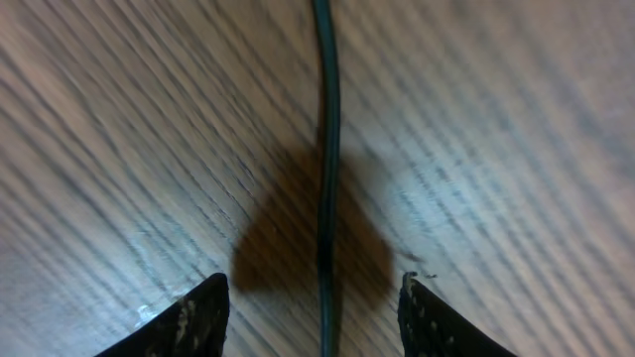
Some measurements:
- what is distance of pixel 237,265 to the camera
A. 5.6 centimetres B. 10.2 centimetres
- B.
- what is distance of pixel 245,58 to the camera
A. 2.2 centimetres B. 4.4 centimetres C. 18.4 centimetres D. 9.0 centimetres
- D.
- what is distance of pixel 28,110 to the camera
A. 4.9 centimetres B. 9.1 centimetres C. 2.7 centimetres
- B.
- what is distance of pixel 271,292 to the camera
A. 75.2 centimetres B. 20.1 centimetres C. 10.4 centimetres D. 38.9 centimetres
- C.
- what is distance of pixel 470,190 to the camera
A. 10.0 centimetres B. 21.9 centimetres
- A.
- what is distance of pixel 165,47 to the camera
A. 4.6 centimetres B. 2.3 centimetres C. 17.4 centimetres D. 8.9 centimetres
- D.
